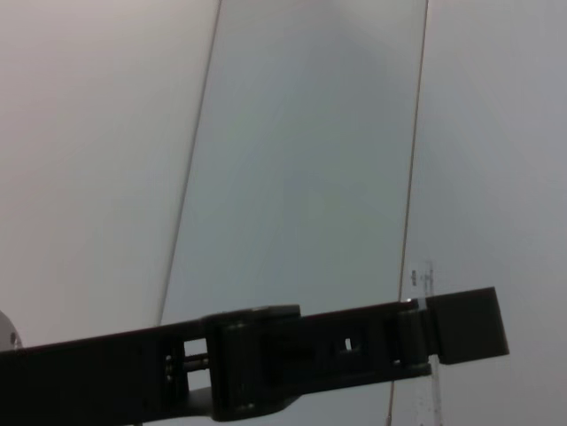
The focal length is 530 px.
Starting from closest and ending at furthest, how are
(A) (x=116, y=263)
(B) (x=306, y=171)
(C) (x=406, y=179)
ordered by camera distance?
(C) (x=406, y=179), (B) (x=306, y=171), (A) (x=116, y=263)

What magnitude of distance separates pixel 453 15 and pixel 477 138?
0.518ft

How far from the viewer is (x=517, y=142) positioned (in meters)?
0.505

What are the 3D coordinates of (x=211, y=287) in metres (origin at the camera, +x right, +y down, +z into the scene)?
(-0.109, 0.103, 0.750)

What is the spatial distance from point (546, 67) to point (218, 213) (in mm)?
468

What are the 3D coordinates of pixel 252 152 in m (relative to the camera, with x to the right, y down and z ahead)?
(-0.055, -0.091, 0.782)

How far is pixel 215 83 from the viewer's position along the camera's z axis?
2.969ft

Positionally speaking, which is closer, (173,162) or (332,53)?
(332,53)

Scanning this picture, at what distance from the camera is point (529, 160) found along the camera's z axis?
49.2 centimetres

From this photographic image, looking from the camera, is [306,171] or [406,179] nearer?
[406,179]

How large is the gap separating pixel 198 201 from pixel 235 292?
0.187 meters

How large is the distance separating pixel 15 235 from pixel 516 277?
603mm

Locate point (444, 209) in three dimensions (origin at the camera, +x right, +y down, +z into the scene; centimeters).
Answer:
(15.5, -0.6, 53.9)

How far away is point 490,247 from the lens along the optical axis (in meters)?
0.493

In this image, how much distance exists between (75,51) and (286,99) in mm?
317

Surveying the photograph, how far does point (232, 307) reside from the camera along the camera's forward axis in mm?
706

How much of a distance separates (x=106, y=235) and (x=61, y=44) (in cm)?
28.1

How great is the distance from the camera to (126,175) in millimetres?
813

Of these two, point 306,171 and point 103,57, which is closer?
point 306,171

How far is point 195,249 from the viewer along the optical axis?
0.804 meters

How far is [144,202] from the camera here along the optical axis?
2.708 ft

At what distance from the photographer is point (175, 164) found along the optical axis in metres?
0.868

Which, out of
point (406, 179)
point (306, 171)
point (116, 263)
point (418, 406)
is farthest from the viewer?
point (116, 263)
